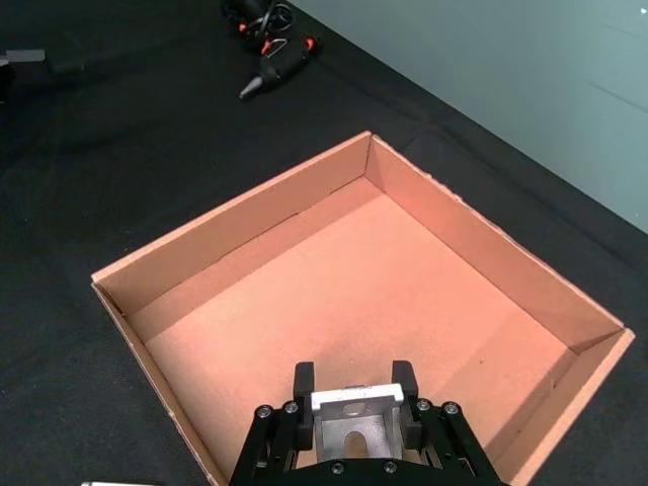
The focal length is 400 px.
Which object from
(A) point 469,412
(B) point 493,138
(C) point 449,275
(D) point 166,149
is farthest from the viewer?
(B) point 493,138

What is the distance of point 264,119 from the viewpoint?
1.147ft

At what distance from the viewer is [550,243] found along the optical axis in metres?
0.288

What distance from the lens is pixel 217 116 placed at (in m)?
0.348

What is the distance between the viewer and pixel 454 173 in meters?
0.323

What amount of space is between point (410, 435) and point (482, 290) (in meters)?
0.146

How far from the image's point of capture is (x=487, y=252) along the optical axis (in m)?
0.253

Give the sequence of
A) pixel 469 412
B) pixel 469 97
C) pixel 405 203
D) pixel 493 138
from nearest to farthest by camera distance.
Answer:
pixel 469 412 → pixel 405 203 → pixel 493 138 → pixel 469 97

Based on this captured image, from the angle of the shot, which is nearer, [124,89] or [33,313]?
[33,313]

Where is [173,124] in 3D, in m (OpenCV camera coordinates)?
(-0.128, -0.102, 0.339)

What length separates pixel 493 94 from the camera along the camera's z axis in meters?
0.631

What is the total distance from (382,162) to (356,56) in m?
0.191

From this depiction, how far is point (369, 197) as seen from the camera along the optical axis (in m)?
0.300

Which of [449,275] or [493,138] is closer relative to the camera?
[449,275]

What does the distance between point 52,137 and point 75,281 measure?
14.7 centimetres

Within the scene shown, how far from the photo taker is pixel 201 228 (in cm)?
23.1

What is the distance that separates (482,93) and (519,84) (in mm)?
66

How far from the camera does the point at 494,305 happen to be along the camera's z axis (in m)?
0.253

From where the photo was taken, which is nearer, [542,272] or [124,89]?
[542,272]

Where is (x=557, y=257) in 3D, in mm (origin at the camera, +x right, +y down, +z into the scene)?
(166, 10, 281)

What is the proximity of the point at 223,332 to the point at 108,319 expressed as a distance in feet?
0.224

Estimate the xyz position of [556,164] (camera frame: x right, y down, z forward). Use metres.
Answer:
(0.358, -0.122, 0.607)

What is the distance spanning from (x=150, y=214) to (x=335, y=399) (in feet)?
0.660
